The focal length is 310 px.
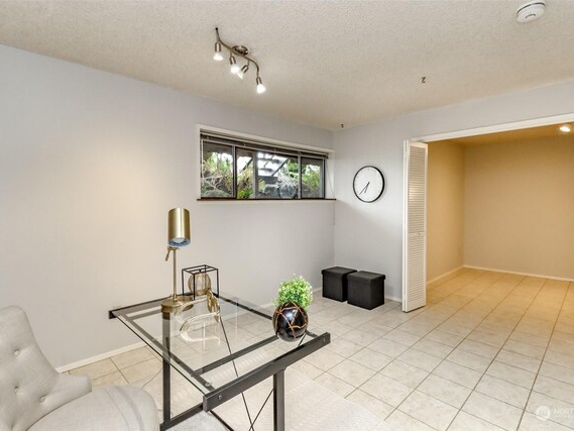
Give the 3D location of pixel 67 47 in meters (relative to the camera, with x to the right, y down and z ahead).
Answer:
(-1.62, -1.23, 2.27)

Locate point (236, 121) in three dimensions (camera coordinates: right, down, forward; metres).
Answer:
(-0.60, -1.11, 3.65)

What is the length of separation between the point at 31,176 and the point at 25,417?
1758 mm

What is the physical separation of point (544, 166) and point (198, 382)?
6.60m

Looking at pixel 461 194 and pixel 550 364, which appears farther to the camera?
pixel 461 194

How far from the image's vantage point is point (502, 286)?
4.99m

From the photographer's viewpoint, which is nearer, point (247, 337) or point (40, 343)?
point (247, 337)

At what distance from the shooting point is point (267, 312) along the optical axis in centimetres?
209

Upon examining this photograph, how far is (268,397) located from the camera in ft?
7.00

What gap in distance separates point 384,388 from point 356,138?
3.42 m

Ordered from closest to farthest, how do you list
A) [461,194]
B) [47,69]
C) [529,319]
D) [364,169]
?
1. [47,69]
2. [529,319]
3. [364,169]
4. [461,194]

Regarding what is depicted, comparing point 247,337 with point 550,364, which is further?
point 550,364

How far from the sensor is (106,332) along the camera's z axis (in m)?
2.74

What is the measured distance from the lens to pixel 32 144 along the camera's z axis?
2.36m

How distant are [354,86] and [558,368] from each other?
302 cm

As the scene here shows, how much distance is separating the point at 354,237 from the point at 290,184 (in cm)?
130

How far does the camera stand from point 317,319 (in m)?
3.65

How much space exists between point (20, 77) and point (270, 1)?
1982mm

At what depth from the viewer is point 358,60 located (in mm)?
2465

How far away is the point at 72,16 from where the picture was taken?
1886mm

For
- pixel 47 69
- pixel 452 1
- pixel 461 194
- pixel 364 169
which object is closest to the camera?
pixel 452 1

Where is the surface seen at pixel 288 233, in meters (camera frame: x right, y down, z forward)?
(0.01, 0.25, 4.28)

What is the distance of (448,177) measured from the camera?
224 inches
